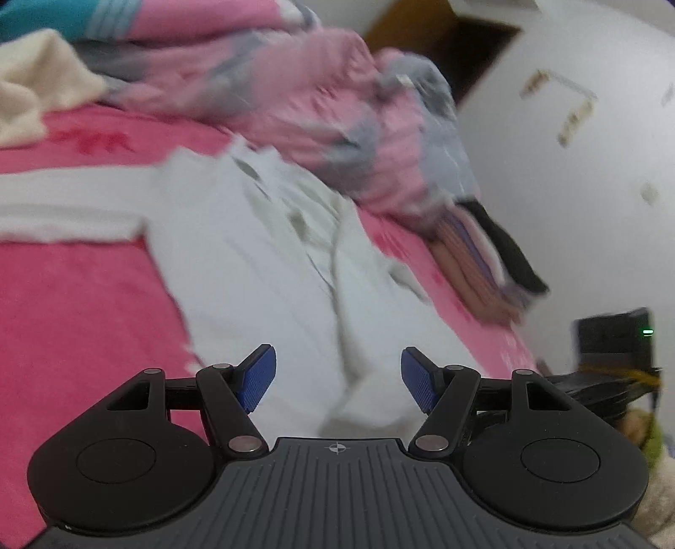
how far between the surface at (530, 423) and the surface at (324, 46)
In centimeters, please. -> 78.5
how far between the surface at (127, 103) and the surface at (191, 315)
In centimeters, please. -> 43.0
how far between the surface at (525, 43) and the surface at (463, 346)
In centimeters, please. -> 231.5
Depth of the surface at (525, 43) from the viewer (centimeters)? -> 147.3
Which is closer to where the photo was taken from, the surface at (419, 67) or the surface at (324, 46)? -> surface at (324, 46)
Depth of the surface at (127, 103) from the viewer (centimeters)? -> 38.0
The surface at (530, 423) — depth (centimeters)? -> 6.2
Camera distance of the surface at (463, 346) (centimeters)? -> 46.7
